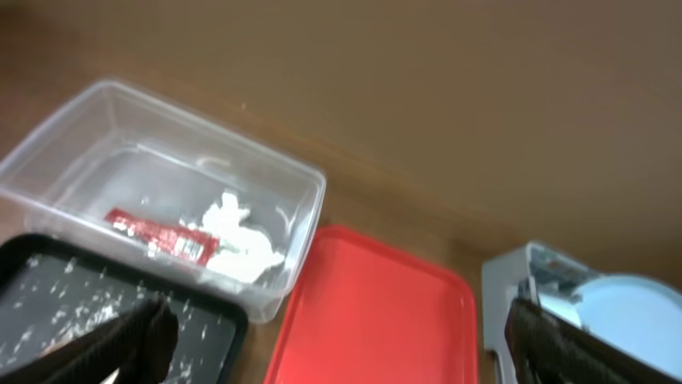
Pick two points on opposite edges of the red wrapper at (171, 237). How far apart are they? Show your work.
Real span ≈ 13.7 cm
Opposite edges: (107, 215), (213, 252)
Apparent span = √((213 - 107)² + (252 - 215)²) = 112 px
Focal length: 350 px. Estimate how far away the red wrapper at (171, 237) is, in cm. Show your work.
Depth = focal length × real span / apparent span = 350 × 13.7 / 112 = 42.8 cm
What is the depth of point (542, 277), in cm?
62.4
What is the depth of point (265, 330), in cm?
44.3
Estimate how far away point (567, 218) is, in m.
0.682
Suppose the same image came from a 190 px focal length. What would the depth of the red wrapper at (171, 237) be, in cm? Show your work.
Depth = focal length × real span / apparent span = 190 × 13.7 / 112 = 23.2 cm
